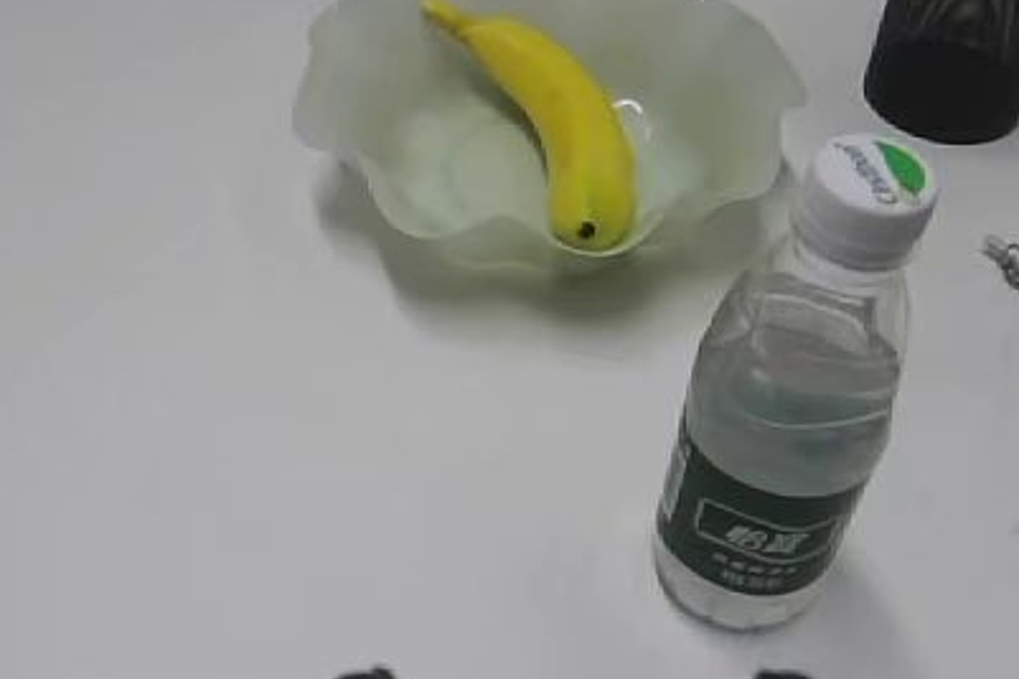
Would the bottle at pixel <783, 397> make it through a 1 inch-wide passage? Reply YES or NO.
NO
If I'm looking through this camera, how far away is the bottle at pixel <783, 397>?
About 32.9 centimetres
